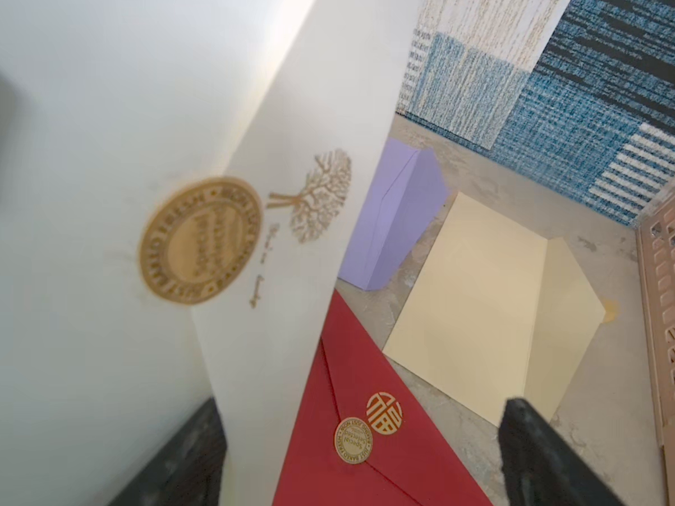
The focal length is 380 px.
How far ahead, along the approach direction, is the cream envelope near (501, 314) from the gripper fingers? Use cm. Digits only.
21.2
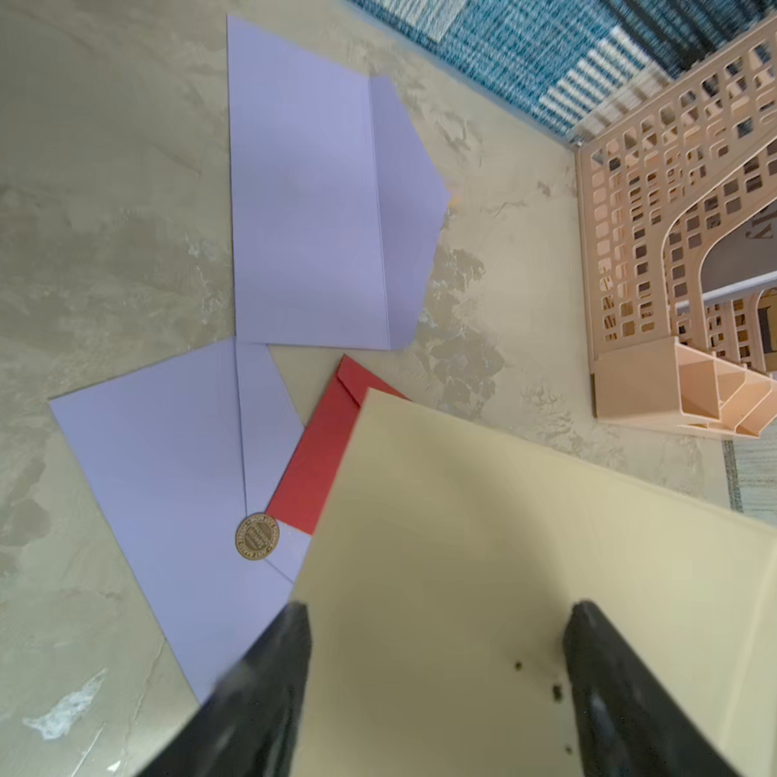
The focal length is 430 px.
How far ahead, along the approach direction, is the red envelope near (298, 500) from the gripper fingers? Use cm. Digits only.
14.7
